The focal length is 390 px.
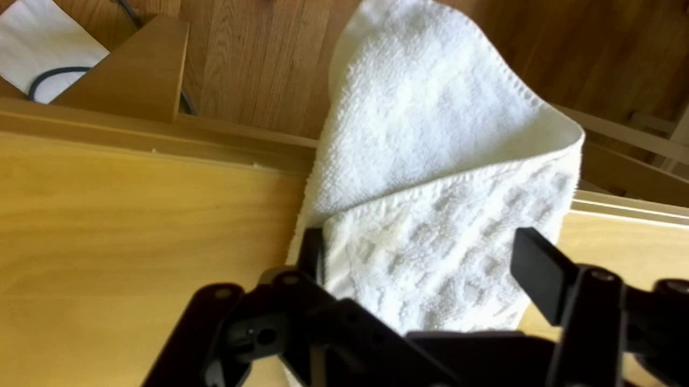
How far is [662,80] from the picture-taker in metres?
1.24

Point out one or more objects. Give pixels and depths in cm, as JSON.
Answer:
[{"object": "white towel", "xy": [430, 161], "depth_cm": 17.4}]

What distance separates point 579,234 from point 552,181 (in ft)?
0.25

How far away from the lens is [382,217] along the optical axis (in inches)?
6.59

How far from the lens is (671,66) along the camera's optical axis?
122.0cm

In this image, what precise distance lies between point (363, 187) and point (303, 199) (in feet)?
0.09

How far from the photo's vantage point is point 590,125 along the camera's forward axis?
0.91 m

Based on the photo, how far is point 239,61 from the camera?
86.4 cm

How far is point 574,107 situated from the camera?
116.9 cm

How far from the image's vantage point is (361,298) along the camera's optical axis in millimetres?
173

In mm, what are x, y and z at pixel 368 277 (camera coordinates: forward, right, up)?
(172, 9, -35)

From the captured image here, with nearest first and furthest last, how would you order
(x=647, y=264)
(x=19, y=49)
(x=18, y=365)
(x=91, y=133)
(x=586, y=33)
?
1. (x=91, y=133)
2. (x=18, y=365)
3. (x=647, y=264)
4. (x=19, y=49)
5. (x=586, y=33)

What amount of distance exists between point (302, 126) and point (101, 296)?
83.8 cm

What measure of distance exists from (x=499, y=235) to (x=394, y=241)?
57mm

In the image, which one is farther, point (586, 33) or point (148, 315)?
point (586, 33)

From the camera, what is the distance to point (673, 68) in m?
1.23

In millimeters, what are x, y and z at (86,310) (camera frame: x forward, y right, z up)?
(161, -106, -47)

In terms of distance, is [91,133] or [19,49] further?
[19,49]
